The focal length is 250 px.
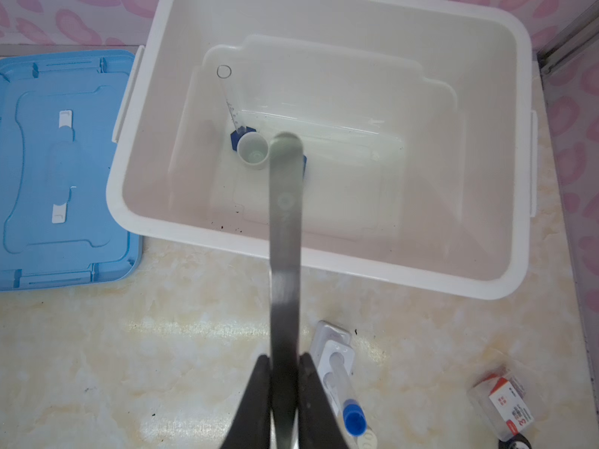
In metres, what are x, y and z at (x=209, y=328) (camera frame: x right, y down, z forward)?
(-0.125, 0.133, 0.336)

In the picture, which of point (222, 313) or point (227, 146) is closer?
point (222, 313)

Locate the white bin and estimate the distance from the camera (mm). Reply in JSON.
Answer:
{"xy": [410, 272], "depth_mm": 192}

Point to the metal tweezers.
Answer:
[285,233]

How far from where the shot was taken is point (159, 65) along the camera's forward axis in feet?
0.69

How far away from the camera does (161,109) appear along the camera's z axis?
222 millimetres

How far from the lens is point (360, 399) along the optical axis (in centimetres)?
33.7

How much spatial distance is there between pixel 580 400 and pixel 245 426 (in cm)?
51.0

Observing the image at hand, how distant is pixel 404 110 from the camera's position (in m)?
0.34

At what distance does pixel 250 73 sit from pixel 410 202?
0.27 meters

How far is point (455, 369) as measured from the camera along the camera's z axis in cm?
35.2

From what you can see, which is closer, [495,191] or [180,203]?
[495,191]

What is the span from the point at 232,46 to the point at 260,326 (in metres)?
0.33

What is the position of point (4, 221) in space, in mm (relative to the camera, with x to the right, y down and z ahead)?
(-425, -4, 331)

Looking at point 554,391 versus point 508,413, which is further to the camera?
point 554,391

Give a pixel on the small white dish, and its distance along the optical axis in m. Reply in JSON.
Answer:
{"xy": [253, 150], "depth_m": 0.356}

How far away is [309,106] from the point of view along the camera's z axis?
361 millimetres

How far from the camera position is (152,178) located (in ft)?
0.72

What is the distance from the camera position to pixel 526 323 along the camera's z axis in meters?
0.37

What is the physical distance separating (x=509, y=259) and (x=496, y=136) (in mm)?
107

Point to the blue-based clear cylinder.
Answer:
(231, 105)
